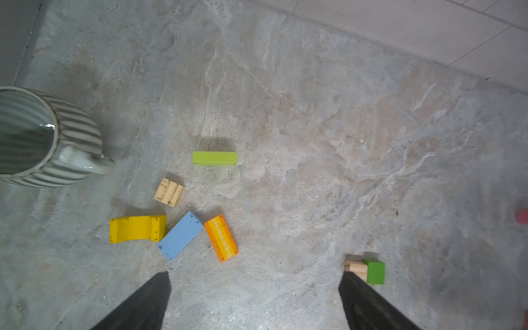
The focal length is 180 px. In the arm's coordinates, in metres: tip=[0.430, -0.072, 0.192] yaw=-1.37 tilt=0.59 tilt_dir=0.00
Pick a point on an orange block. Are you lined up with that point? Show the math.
Orange block: at (222, 241)
Where the gripper would land: (237, 226)
Offset right in the picture ~ -0.020 m
Offset up in the picture ~ -0.016 m
Picture right, in the arm's axes = (cos(yaw), sin(yaw)) = (cos(-1.37), sin(-1.37)) = (0.199, -0.980)
Picture up, in the arm's axes = (-sin(yaw), cos(yaw)) = (0.980, 0.199)
Move = offset right * picture right + offset up * picture up = -0.020 * (0.199, -0.980) + (-0.016) * (0.980, 0.199) = (-0.020, 0.016) m
Target = tip + move = (0.430, -0.072) + (-0.020, 0.016) = (0.410, -0.056) m
Distance to move = sqrt((-0.020)**2 + 0.016**2) = 0.026 m
Lined up (within 0.02 m)? 0.026 >= 0.02, so no
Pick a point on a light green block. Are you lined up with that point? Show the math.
Light green block: at (208, 158)
Where the gripper would land: (237, 226)
Offset right in the picture ~ -0.041 m
Offset up in the picture ~ 0.090 m
Picture right, in the arm's axes = (cos(yaw), sin(yaw)) = (cos(-1.37), sin(-1.37)) = (0.199, -0.980)
Picture up, in the arm's axes = (-sin(yaw), cos(yaw)) = (0.980, 0.199)
Move = offset right * picture right + offset up * picture up = -0.041 * (0.199, -0.980) + 0.090 * (0.980, 0.199) = (0.080, 0.058) m
Target = tip + move = (0.430, -0.072) + (0.080, 0.058) = (0.510, -0.014) m
Distance to move = sqrt(0.080**2 + 0.058**2) = 0.099 m
Lined up (within 0.02 m)? 0.099 >= 0.02, so no
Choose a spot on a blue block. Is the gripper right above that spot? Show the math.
Blue block: at (186, 229)
Where the gripper would land: (237, 226)
Offset right in the picture ~ -0.070 m
Offset up in the picture ~ 0.000 m
Picture right, in the arm's axes = (cos(yaw), sin(yaw)) = (cos(-1.37), sin(-1.37)) = (0.199, -0.980)
Picture up, in the arm's axes = (-sin(yaw), cos(yaw)) = (0.980, 0.199)
Move = offset right * picture right + offset up * picture up = -0.070 * (0.199, -0.980) + 0.000 * (0.980, 0.199) = (-0.014, 0.069) m
Target = tip + move = (0.430, -0.072) + (-0.014, 0.069) = (0.416, -0.003) m
Distance to move = sqrt((-0.014)**2 + 0.069**2) = 0.070 m
Lined up (within 0.02 m)? 0.070 >= 0.02, so no
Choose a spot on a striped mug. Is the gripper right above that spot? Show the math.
Striped mug: at (65, 157)
Where the gripper would land: (237, 226)
Offset right in the picture ~ -0.182 m
Offset up in the picture ~ 0.081 m
Picture right, in the arm's axes = (cos(yaw), sin(yaw)) = (cos(-1.37), sin(-1.37)) = (0.199, -0.980)
Picture up, in the arm's axes = (-sin(yaw), cos(yaw)) = (0.980, 0.199)
Move = offset right * picture right + offset up * picture up = -0.182 * (0.199, -0.980) + 0.081 * (0.980, 0.199) = (0.043, 0.194) m
Target = tip + move = (0.430, -0.072) + (0.043, 0.194) = (0.473, 0.122) m
Distance to move = sqrt(0.043**2 + 0.194**2) = 0.199 m
Lined up (within 0.02 m)? 0.199 >= 0.02, so no
